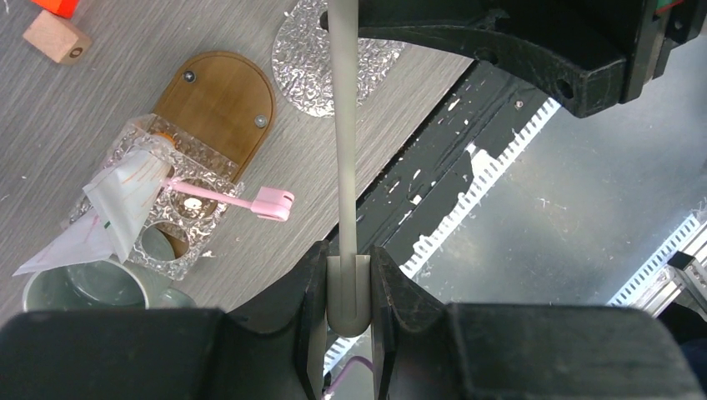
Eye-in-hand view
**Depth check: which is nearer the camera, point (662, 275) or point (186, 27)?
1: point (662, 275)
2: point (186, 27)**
2

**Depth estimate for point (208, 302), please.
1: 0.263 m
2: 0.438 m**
2

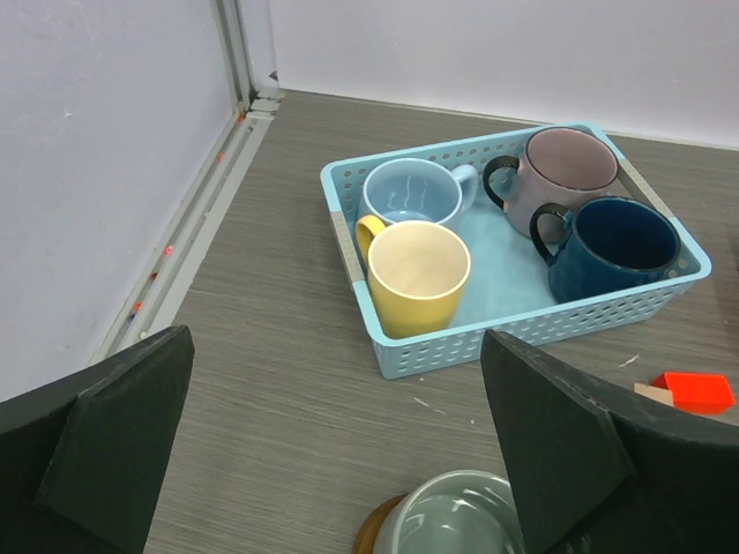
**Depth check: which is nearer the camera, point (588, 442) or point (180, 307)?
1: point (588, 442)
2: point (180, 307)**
1

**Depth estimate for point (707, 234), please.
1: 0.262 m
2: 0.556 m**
2

